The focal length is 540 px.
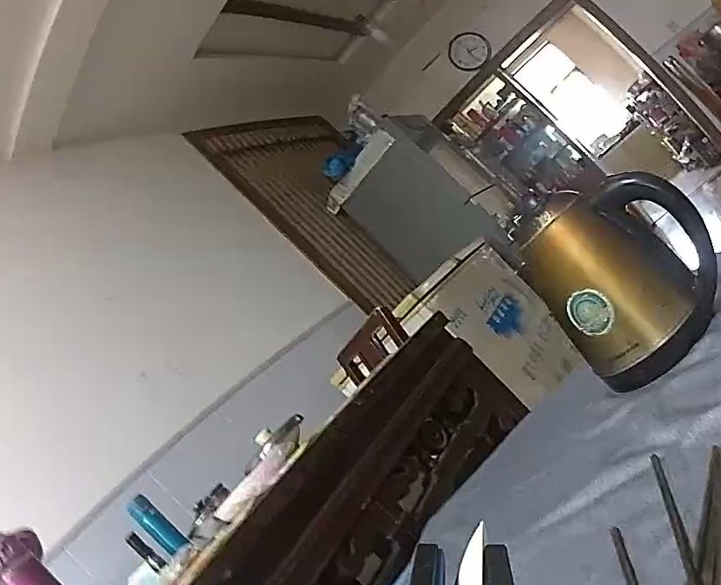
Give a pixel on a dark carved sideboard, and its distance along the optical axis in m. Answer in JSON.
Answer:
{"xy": [358, 484], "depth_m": 0.720}

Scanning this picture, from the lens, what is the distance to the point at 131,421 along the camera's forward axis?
5.526 ft

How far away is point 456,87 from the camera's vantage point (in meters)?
4.674

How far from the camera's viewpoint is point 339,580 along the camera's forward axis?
0.600 meters

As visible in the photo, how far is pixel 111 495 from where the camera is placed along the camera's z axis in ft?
4.785

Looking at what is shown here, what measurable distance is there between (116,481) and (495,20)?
4.537m

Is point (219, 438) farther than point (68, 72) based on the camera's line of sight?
No

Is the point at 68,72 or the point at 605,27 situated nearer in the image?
the point at 68,72

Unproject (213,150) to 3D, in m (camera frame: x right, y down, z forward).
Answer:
(-0.911, -0.898, 3.172)

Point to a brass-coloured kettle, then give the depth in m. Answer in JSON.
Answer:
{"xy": [612, 301], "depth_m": 0.504}

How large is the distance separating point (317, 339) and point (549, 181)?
3.048 meters

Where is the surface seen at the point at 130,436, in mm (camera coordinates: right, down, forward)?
(-783, 435, 1643)

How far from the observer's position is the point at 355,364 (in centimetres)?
183.3

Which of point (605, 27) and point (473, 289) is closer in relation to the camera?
point (473, 289)

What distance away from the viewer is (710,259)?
467mm

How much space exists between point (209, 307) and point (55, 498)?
43.24 inches

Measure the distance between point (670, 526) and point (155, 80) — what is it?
302.1cm

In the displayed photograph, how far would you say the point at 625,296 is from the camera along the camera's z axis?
19.60 inches

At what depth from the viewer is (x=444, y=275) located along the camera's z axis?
87.86 inches
